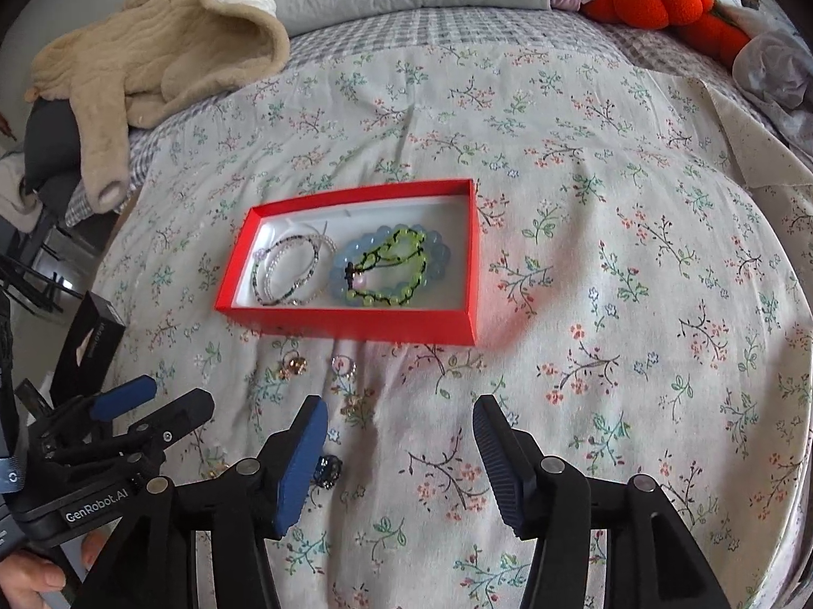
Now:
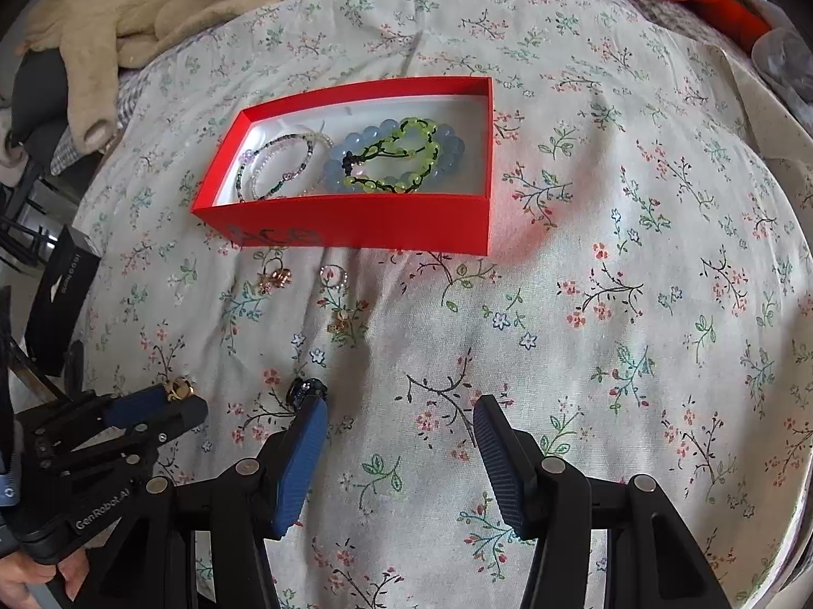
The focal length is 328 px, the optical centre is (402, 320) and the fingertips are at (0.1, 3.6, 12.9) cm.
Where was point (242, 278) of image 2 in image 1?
[263, 364]
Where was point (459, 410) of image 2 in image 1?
[452, 480]
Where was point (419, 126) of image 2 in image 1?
[410, 236]
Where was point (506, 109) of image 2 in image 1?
[492, 193]
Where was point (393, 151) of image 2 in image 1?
[388, 257]
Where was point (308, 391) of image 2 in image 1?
[326, 466]
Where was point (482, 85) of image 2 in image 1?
[465, 187]
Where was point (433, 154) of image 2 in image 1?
[421, 267]
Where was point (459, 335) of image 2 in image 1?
[451, 417]
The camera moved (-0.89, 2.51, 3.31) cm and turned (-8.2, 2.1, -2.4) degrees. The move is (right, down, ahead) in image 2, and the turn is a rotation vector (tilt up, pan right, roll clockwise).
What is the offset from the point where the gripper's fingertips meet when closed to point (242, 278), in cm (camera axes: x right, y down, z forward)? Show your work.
Same point in image 1: (263, 364)
Lens distortion: too large to triangulate
Depth ≈ 20.4 cm
Right of the camera ≈ -10.9 cm
Down from the camera ≈ -2.9 cm
Offset = (right, down, depth) - fingertips = (-10.9, -2.9, 20.4) - (0.1, 3.6, 12.9) = (-11.0, -6.5, 7.5) cm
Would the fingertips close on that exact spot? no
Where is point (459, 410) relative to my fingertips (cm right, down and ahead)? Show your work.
Same point in image 1: (452, 480)
Lens distortion: too large to triangulate
Depth ≈ 16.1 cm
Right of the camera ≈ 2.9 cm
Down from the camera ≈ 4.6 cm
Offset = (right, down, depth) - fingertips = (2.9, 4.6, 16.1) - (0.1, 3.6, 12.9) = (2.8, 1.0, 3.2) cm
Would the fingertips close on that exact spot? no
